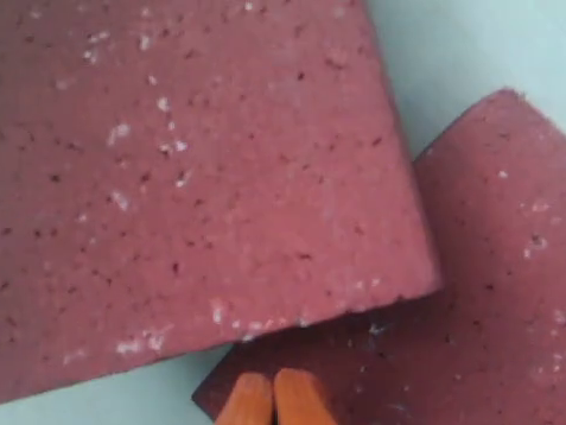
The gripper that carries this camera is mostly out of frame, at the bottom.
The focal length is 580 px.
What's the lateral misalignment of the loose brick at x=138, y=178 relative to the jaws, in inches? 1.0 in left
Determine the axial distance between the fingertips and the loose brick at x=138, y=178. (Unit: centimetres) 0.8 cm
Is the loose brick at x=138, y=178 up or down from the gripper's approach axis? up
